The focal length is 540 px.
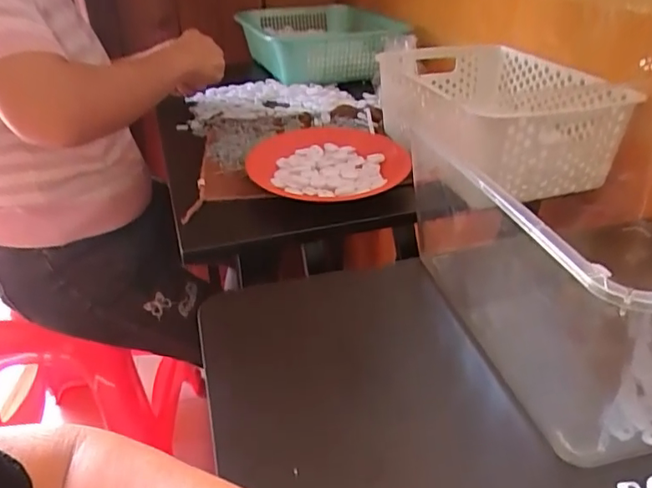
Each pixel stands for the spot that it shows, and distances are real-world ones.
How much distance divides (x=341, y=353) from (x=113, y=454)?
237 mm

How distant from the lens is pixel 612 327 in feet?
0.794

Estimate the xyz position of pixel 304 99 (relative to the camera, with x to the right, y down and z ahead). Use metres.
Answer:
(-0.035, -0.240, 0.901)

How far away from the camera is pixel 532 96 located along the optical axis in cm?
76.9

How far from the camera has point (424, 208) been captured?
0.599m

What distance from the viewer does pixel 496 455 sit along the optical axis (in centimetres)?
48.0

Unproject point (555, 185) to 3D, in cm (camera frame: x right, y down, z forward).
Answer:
(25.8, -6.6, 60.8)

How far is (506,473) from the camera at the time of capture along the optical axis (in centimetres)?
48.0

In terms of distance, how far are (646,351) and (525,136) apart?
26.2 centimetres

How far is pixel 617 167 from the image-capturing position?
2.018ft

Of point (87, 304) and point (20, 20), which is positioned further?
point (87, 304)

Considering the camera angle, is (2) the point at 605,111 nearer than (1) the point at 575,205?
Yes

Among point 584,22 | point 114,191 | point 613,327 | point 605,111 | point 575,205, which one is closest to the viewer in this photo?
point 613,327

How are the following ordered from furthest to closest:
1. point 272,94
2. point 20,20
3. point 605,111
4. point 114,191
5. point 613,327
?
point 272,94 > point 114,191 > point 605,111 > point 20,20 > point 613,327

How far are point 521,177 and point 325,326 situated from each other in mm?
282

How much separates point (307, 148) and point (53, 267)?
43.5cm

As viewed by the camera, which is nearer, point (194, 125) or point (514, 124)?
point (514, 124)

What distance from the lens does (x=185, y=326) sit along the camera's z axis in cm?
81.0

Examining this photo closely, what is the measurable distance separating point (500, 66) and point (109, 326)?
2.430 feet

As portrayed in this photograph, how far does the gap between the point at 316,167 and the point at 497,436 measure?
14.02 inches

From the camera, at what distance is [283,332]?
46.6 centimetres

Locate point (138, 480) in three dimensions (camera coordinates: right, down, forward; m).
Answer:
(-0.087, 0.110, 0.252)

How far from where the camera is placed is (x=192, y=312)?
811 mm
